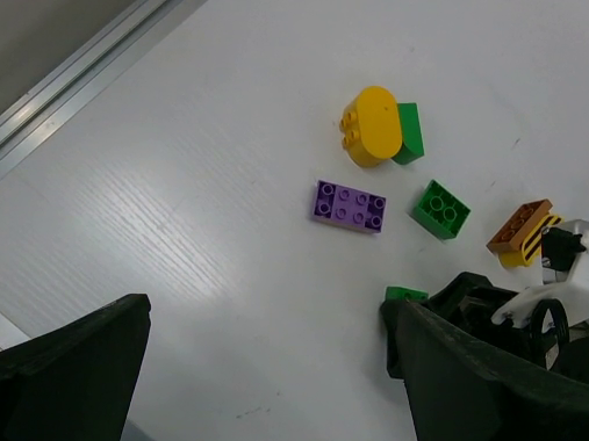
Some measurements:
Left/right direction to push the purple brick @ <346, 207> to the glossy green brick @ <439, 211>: right.
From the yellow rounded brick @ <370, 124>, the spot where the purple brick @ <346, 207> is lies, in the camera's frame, 1.9 cm left, 6.9 cm down and 0.2 cm forward.
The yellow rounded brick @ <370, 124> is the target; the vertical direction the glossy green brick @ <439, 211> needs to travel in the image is up.
